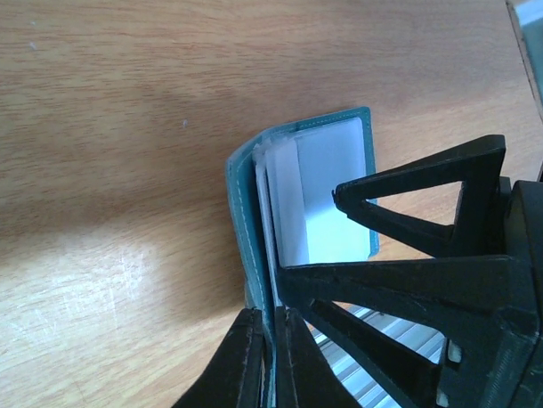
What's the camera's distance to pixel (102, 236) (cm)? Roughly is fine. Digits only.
14
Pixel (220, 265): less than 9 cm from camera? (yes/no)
no
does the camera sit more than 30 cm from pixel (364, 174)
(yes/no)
no
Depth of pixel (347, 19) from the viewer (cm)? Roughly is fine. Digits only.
21
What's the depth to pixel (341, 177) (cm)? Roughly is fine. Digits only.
21
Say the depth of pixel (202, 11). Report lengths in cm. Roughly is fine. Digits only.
15
